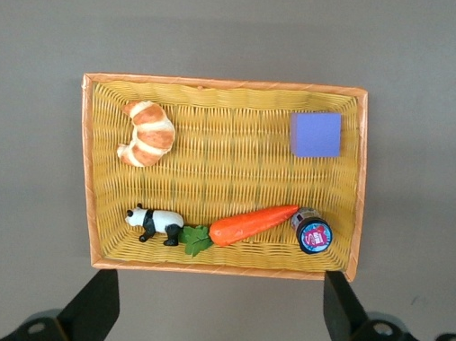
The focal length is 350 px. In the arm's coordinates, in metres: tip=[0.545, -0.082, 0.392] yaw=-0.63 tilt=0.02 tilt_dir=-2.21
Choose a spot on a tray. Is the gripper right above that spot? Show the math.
Tray: pixel (231, 164)
Spot straight below the gripper: (236, 172)
Gap right in the picture ≈ -0.009 m
Gap up in the picture ≈ 0.012 m
Picture right, in the arm's axes = (cos(yaw), sin(yaw)) = (cos(-0.63), sin(-0.63)) = (0.808, -0.589)
Picture up, in the arm's axes = (-sin(yaw), cos(yaw)) = (0.589, 0.808)
Move = gap right × picture right + gap up × picture up = -0.009 × (0.808, -0.589) + 0.012 × (0.589, 0.808) = (0.000, 0.015) m
Target = tip + move = (0.545, -0.082) + (0.000, 0.015) = (0.545, -0.067) m
Distance to move = √(0.000² + 0.015²) = 0.015 m
Lined up (within 0.02 m)? 0.015 < 0.02, so yes
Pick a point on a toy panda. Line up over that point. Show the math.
Toy panda: pixel (155, 221)
Spot straight below the gripper: (236, 172)
Gap right in the picture ≈ -0.126 m
Gap up in the picture ≈ -0.070 m
Picture right, in the arm's axes = (cos(yaw), sin(yaw)) = (cos(-0.63), sin(-0.63)) = (0.808, -0.589)
Picture up, in the arm's axes = (-sin(yaw), cos(yaw)) = (0.589, 0.808)
Move = gap right × picture right + gap up × picture up = -0.126 × (0.808, -0.589) + (-0.070) × (0.589, 0.808) = (-0.143, 0.018) m
Target = tip + move = (0.545, -0.082) + (-0.143, 0.018) = (0.402, -0.064) m
Distance to move = √((-0.143)² + 0.018²) = 0.144 m
Already lined up (within 0.02 m)? 0.144 ≥ 0.02, so no
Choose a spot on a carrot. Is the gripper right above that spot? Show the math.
Carrot: pixel (235, 228)
Spot straight below the gripper: (236, 172)
Gap right in the picture ≈ -0.004 m
Gap up in the picture ≈ -0.082 m
Picture right, in the arm's axes = (cos(yaw), sin(yaw)) = (cos(-0.63), sin(-0.63)) = (0.808, -0.589)
Picture up, in the arm's axes = (-sin(yaw), cos(yaw)) = (0.589, 0.808)
Move = gap right × picture right + gap up × picture up = -0.004 × (0.808, -0.589) + (-0.082) × (0.589, 0.808) = (-0.052, -0.064) m
Target = tip + move = (0.545, -0.082) + (-0.052, -0.064) = (0.493, -0.146) m
Distance to move = √((-0.052)² + (-0.064)²) = 0.082 m
Lined up (within 0.02 m)? 0.082 ≥ 0.02, so no
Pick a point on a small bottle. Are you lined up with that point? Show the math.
Small bottle: pixel (313, 230)
Spot straight below the gripper: (236, 172)
Gap right in the picture ≈ 0.105 m
Gap up in the picture ≈ -0.071 m
Picture right, in the arm's axes = (cos(yaw), sin(yaw)) = (cos(-0.63), sin(-0.63)) = (0.808, -0.589)
Picture up, in the arm's axes = (-sin(yaw), cos(yaw)) = (0.589, 0.808)
Move = gap right × picture right + gap up × picture up = 0.105 × (0.808, -0.589) + (-0.071) × (0.589, 0.808) = (0.043, -0.119) m
Target = tip + move = (0.545, -0.082) + (0.043, -0.119) = (0.588, -0.201) m
Distance to move = √(0.043² + (-0.119)²) = 0.127 m
Lined up (within 0.02 m)? 0.127 ≥ 0.02, so no
